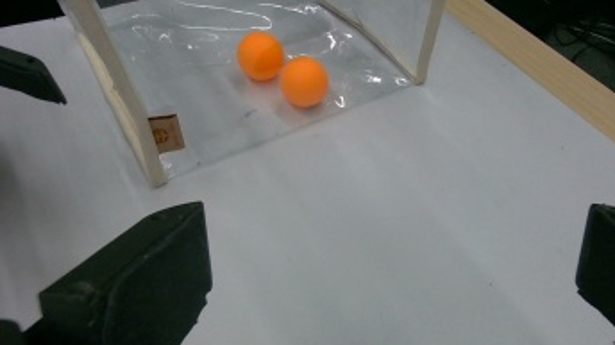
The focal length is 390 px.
**Horizontally in the camera view, the space between the orange ball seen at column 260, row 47 and the small tan tag seen at column 165, row 124 lies on which side of the small tan tag seen at column 165, row 124, left or right?**
right

**Trimming the image upward from its lower edge, which of the small tan tag seen at column 165, row 124 or the orange ball is the last to be trimmed off?**
the orange ball

**In image coordinates where y increases downward, which object has the smaller y value: the orange ball or the small tan tag seen at column 165, row 124?**
the orange ball

**If you cut the picture in two and binned the half with the small tan tag seen at column 165, row 124, which half, right or left, did you bin?**
left

